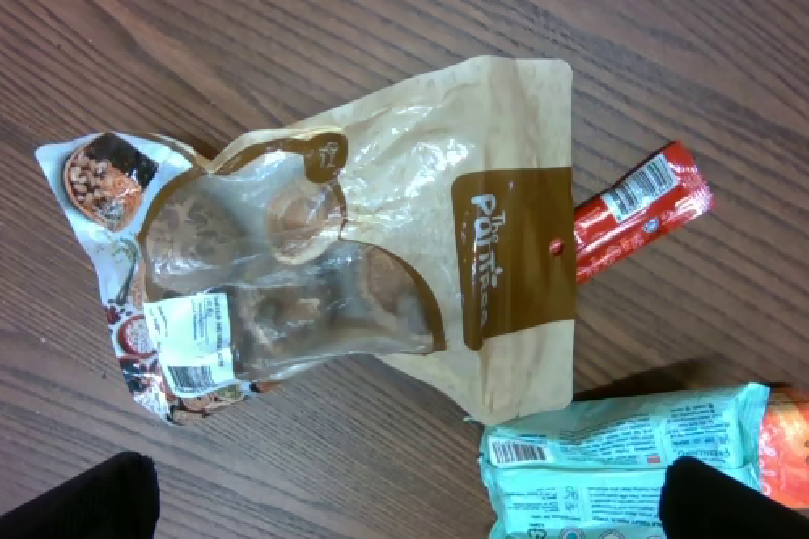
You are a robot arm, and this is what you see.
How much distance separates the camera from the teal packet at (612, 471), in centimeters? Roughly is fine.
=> The estimated depth of the teal packet at (612, 471) from the camera is 24 centimeters.
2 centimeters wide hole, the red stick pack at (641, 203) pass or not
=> no
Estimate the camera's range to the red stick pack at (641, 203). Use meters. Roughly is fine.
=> In this image, the depth of the red stick pack at (641, 203) is roughly 0.23 meters.
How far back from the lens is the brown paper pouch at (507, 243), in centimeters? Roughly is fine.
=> The distance from the camera to the brown paper pouch at (507, 243) is 21 centimeters.
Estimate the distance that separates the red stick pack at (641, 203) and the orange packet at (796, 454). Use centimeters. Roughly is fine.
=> A string stretched from the red stick pack at (641, 203) to the orange packet at (796, 454) would measure 14 centimeters.
